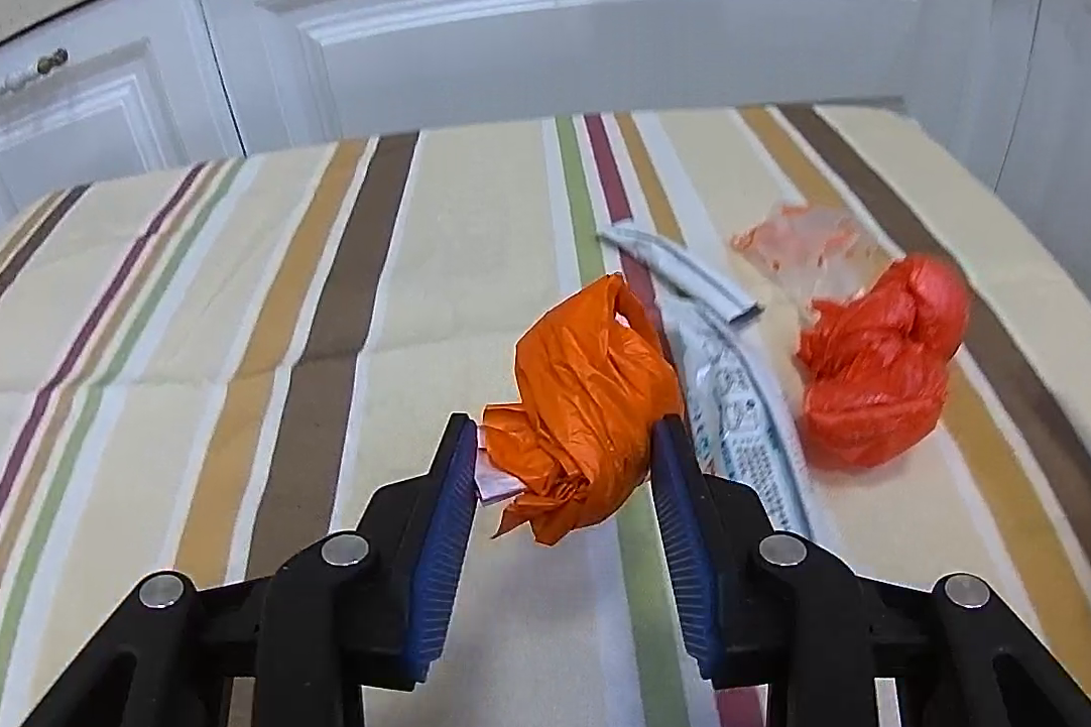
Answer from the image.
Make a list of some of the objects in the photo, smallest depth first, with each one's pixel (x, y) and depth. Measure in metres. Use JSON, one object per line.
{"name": "white plastic packet", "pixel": [740, 433], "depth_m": 0.179}
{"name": "clear plastic bag", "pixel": [804, 248], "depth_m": 0.251}

